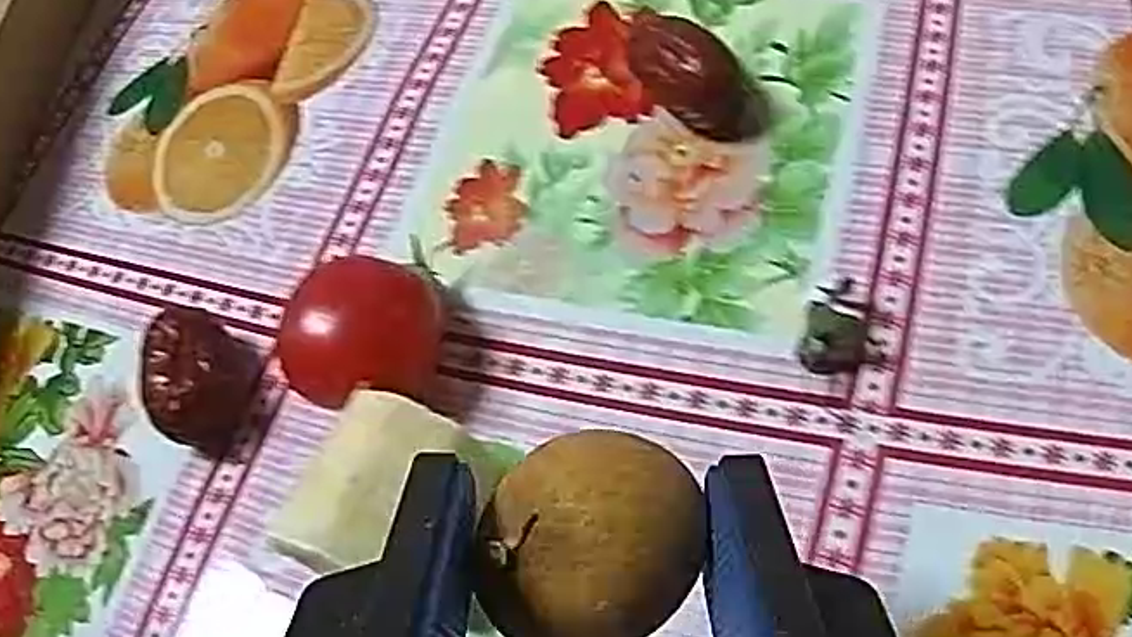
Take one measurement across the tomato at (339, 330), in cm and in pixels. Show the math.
True span ≈ 3.0 cm
Edge pixels: (282, 322), (438, 346)
Span in pixels = sqrt((438 - 282)^2 + (346 - 322)^2) = 158 px
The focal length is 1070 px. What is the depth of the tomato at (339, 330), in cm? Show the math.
Distance = focal length * true span / span in pixels = 1070 * 3.0 / 158 = 20.3 cm
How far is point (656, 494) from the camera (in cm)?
11.0
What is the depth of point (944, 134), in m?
0.216
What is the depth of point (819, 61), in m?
0.236
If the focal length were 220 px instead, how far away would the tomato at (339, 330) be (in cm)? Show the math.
Distance = focal length * true span / span in pixels = 220 * 3.0 / 158 = 4.2 cm
